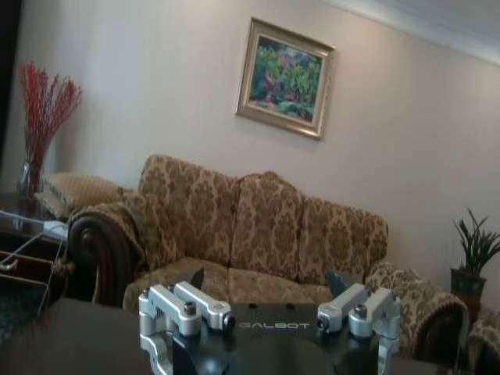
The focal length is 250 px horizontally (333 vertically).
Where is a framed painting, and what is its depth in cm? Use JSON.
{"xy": [287, 69], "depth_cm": 226.0}
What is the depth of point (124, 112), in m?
2.10
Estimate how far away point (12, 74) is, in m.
1.99
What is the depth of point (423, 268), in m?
2.44
